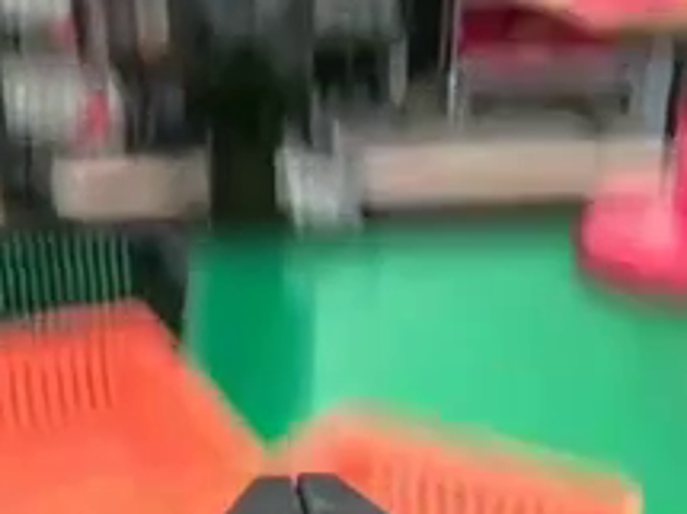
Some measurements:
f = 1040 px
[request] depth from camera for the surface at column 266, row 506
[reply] 9.4 centimetres
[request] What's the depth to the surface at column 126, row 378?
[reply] 45.8 centimetres
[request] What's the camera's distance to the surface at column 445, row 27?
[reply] 506.7 centimetres
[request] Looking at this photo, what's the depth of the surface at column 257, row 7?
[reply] 53.9 centimetres
